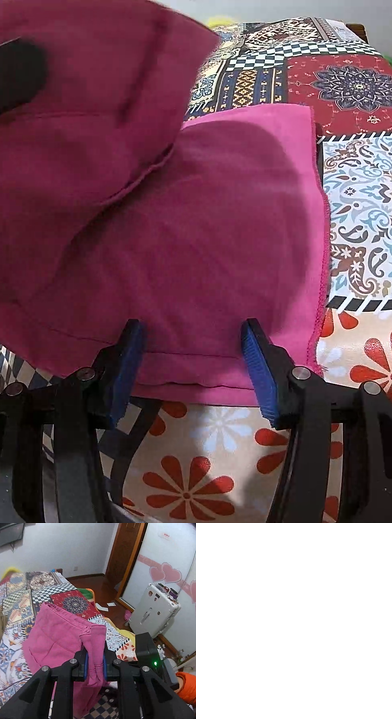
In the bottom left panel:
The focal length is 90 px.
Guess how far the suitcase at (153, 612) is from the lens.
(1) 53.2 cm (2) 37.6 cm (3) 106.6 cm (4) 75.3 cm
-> (4) 75.3 cm
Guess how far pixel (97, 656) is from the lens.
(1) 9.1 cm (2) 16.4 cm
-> (1) 9.1 cm
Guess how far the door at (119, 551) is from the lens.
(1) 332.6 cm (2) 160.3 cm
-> (2) 160.3 cm
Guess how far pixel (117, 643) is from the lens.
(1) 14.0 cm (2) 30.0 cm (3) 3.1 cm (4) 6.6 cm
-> (2) 30.0 cm
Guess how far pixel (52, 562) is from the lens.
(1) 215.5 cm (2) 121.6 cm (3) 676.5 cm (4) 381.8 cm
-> (2) 121.6 cm
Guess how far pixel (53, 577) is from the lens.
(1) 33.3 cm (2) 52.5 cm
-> (2) 52.5 cm
